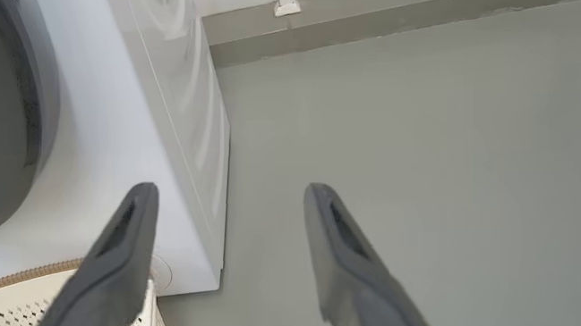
Input: Say the depth of the point at (482, 104).
Output: About 886mm.
Input: distance from camera to the point at (376, 73)?
Output: About 1057mm.
Input: Estimate the camera's range to the point at (310, 93).
Output: About 1031mm.
Input: Does the point at (567, 137) lie beyond 1800mm of the camera?
Output: No.
Input: What depth would a depth sensor at the camera report for the point at (29, 117)?
Output: About 358mm.
Input: How far is the point at (536, 206) from me, looking through this camera?
Output: About 673mm.
